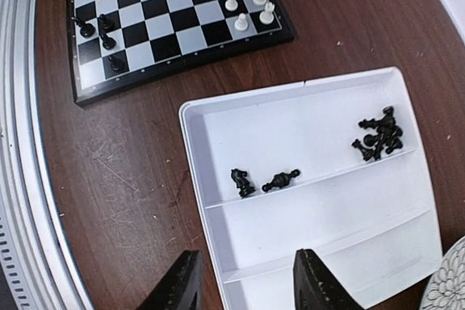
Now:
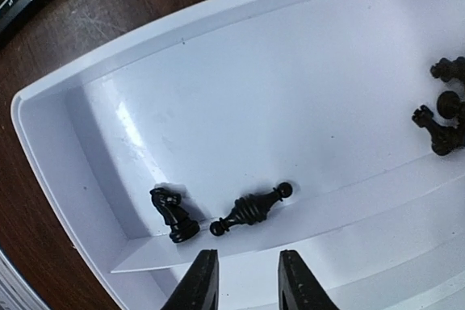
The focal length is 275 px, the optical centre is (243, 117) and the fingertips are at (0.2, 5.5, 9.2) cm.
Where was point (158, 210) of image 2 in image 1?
[234, 180]
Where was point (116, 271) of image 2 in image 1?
[208, 207]
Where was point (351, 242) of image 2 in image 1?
[330, 198]
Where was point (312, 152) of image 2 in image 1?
[308, 156]
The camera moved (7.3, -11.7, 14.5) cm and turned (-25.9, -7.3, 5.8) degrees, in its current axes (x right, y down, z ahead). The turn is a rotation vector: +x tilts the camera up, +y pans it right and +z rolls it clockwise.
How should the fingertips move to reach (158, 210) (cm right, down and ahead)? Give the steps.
In image 1: (234, 180)
Lens distortion: large, but it mostly cancels out here
With the camera's turn undone = (234, 180) rotated by (25.9, 7.3, -5.8) degrees = (270, 52)
Disparity in y = 52 − 210 = -158 px
Pixels from centre = 52 − 117 = -65 px
Depth = (focal length × move down − pixels from centre × move ahead) / disparity = (275 × (-11.7) − (-65) × 14.5) / (-158) = (-3217.5 − (-942.5)) / (-158) = -2275 / (-158) = 14.4 cm
Right of the camera ≈ -4.8 cm
Down from the camera ≈ 5.2 cm
From the fingertips = (right, down, depth) − fingertips = (-4.8, 5.2, 14.4) − (0.2, 5.5, 9.2) = (-5.0, -0.3, 5.2) cm
Would closing now pinch that exact spot? no
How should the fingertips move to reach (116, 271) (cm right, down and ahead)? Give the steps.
In image 1: (208, 207)
Lens distortion: too large to triangulate
Depth ≈ 12.3 cm
Right of the camera ≈ -7.0 cm
Down from the camera ≈ 8.5 cm
From the fingertips = (right, down, depth) − fingertips = (-7.0, 8.5, 12.3) − (0.2, 5.5, 9.2) = (-7.2, 3.0, 3.1) cm
Would closing now pinch that exact spot? no
